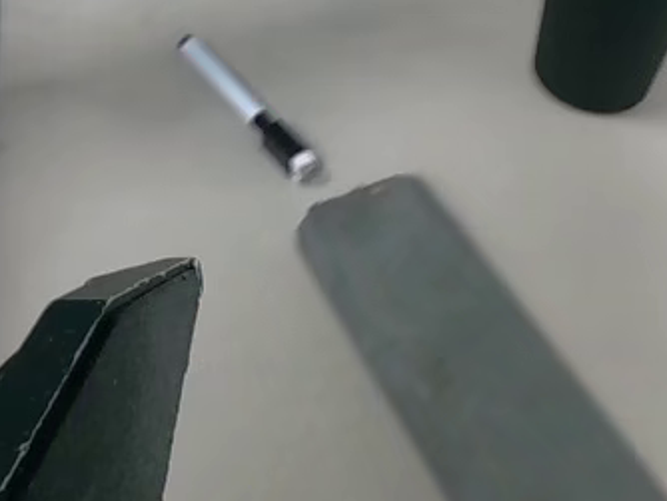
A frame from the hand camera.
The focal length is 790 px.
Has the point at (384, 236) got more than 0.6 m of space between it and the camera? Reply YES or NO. NO
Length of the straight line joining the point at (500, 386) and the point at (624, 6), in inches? 6.6 in
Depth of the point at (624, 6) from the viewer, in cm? 31.5 cm
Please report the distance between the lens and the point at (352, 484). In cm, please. 25.1 cm
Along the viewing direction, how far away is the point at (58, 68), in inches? 14.8 in
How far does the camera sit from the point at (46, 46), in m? 0.386 m
